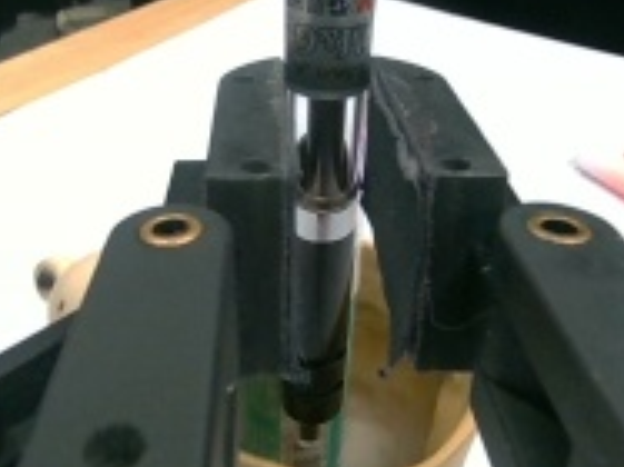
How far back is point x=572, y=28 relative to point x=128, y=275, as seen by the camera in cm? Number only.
93.7
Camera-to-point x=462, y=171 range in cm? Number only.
8.3
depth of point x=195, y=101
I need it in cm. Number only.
38.5
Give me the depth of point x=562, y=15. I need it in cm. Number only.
100.9
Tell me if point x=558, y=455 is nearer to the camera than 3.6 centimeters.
no
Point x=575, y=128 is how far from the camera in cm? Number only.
37.2
